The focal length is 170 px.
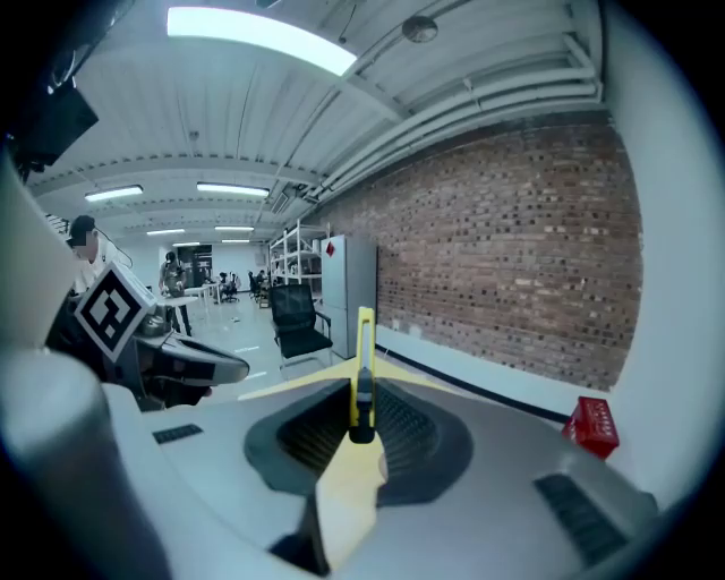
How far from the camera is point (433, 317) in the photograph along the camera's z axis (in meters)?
1.70

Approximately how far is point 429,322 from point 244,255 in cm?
573.6

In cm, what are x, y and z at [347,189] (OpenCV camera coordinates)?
(-28.7, -171.6, 256.9)

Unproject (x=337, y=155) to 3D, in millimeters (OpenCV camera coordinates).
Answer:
(-404, -2023, 2101)

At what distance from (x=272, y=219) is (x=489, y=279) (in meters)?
5.15

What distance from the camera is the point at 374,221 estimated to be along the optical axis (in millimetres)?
2190

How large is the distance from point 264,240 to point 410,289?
5138 mm

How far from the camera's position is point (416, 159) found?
5.207 feet

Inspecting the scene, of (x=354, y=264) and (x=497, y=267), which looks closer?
(x=497, y=267)

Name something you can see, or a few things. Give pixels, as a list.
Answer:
- knife (363, 363)

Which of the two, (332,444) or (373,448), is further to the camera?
(373,448)

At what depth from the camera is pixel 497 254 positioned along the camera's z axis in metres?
1.18

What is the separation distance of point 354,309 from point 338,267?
0.52 m

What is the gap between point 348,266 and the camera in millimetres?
1857

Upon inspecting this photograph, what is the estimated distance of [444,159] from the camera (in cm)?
135.9

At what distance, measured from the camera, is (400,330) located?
2.05m

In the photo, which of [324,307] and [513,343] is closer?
[513,343]

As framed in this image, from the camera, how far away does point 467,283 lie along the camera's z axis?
140.6 centimetres
